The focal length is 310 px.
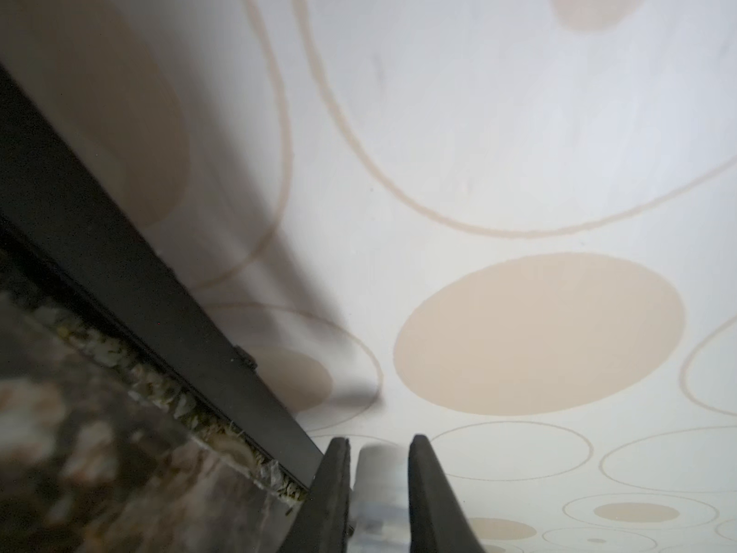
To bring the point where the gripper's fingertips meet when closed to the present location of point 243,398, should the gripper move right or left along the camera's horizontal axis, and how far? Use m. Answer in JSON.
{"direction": "left", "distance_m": 0.052}

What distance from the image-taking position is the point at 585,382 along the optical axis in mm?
132

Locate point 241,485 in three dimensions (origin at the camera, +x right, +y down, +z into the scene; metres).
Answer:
(-0.037, 0.058, 0.093)

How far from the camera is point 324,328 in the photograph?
11.9cm

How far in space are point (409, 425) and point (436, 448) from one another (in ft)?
0.123

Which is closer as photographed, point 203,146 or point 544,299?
point 203,146

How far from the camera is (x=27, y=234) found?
0.064m

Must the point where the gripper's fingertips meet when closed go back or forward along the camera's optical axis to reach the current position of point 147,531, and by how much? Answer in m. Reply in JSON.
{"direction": "back", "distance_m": 0.029}

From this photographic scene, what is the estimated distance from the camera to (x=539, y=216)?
0.081 metres

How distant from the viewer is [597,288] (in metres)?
0.095

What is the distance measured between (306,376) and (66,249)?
9.4cm

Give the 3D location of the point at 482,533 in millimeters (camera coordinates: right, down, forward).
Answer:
(135, 284, 360)

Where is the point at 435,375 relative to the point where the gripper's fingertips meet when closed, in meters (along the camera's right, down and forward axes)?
(0.028, -0.009, 0.044)

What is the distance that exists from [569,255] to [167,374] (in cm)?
12.5

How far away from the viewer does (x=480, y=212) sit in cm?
8.1

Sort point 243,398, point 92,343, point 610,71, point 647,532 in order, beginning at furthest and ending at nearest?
point 647,532
point 243,398
point 92,343
point 610,71

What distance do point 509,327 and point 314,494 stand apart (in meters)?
0.082

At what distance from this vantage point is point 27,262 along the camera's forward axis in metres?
0.067

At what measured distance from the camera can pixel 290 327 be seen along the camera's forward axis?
0.386 feet

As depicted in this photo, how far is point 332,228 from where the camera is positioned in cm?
8.8

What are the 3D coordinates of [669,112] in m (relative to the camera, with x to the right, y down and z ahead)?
(0.062, -0.032, 0.062)

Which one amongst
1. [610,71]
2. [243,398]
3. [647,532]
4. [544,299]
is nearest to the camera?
[610,71]

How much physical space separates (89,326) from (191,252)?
0.029m

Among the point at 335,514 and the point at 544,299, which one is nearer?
the point at 335,514

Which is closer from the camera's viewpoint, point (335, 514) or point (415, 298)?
point (335, 514)

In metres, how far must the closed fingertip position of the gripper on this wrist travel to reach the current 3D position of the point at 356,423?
0.084

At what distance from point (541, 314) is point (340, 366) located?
0.082 metres
